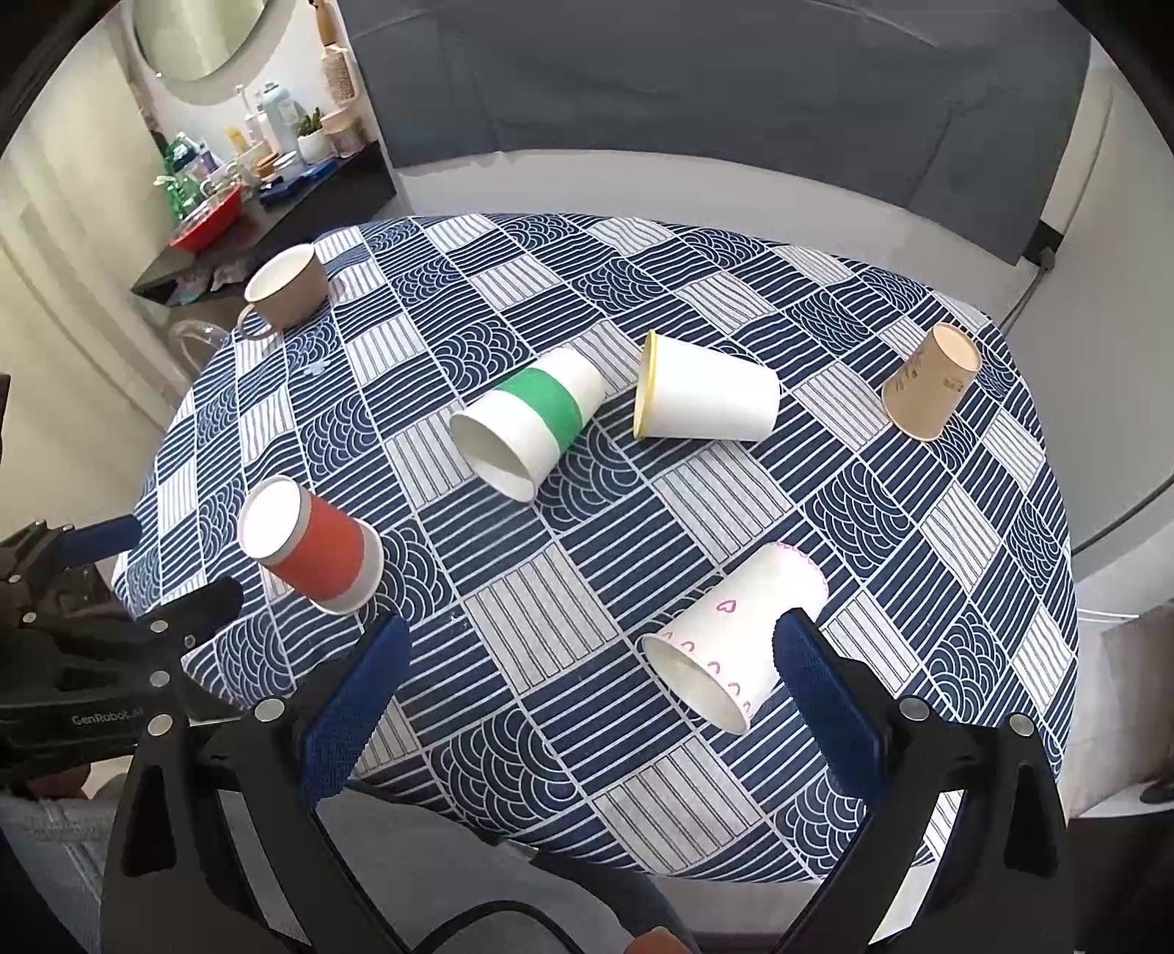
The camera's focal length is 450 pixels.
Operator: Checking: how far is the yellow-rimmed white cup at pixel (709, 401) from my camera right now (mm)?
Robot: 271
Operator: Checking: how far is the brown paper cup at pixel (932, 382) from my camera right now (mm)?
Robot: 262
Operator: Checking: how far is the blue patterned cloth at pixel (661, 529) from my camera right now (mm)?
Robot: 290
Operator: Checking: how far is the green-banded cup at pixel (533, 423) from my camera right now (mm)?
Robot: 261
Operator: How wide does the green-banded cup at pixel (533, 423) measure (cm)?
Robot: 6.1
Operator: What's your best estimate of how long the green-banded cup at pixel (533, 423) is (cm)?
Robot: 11.0
